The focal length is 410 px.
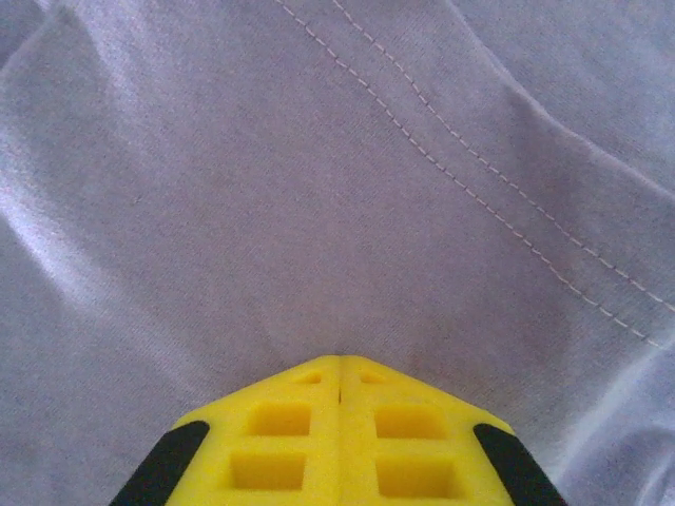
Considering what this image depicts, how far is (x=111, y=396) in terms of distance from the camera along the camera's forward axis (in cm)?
8.5

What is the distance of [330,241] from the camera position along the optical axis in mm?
85

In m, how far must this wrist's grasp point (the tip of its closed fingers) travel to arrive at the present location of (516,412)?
0.042

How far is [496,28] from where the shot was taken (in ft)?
0.266

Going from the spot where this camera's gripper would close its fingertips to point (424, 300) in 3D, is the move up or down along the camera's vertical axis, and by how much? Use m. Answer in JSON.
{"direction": "up", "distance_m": 0.019}

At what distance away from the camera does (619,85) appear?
0.286ft

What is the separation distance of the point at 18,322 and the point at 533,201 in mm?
108

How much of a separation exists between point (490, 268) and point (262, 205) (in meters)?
0.052

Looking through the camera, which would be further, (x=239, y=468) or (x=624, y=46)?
(x=624, y=46)

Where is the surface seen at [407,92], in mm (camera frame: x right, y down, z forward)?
(14, -31, 81)

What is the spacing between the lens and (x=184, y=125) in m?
0.076

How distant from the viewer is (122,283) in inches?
3.16

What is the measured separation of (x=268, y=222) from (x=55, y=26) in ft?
0.161

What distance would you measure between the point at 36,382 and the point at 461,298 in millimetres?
90

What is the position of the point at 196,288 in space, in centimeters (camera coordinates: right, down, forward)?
(-2.8, 0.7, 8.3)

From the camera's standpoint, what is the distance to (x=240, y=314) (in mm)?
85

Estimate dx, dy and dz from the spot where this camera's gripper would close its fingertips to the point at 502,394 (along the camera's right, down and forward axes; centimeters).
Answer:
(3.8, 0.4, 0.2)

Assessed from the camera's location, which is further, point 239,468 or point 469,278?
point 469,278

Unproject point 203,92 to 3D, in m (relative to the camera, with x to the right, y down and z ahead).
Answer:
(-0.024, -0.029, 0.075)

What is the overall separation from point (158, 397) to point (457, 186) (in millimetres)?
77

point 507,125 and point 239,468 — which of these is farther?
point 507,125

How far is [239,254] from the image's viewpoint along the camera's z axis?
8.3 cm

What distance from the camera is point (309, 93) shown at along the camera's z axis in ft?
0.257

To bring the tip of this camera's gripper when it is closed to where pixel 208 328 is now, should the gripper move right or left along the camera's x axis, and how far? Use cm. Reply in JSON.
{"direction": "left", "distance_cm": 2.7}

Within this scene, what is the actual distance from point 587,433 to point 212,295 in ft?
0.304
